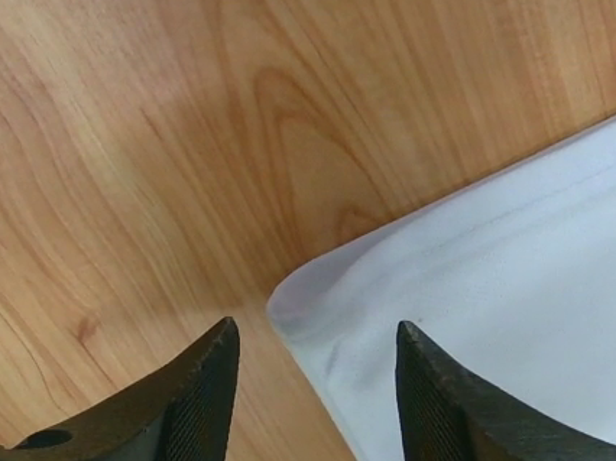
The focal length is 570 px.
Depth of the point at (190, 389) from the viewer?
about 9.7 cm
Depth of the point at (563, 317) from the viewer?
about 17.6 cm
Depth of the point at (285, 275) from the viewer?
about 15.8 cm
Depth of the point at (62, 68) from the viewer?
about 13.2 cm
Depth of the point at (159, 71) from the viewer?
about 13.6 cm
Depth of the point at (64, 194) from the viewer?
about 14.2 cm
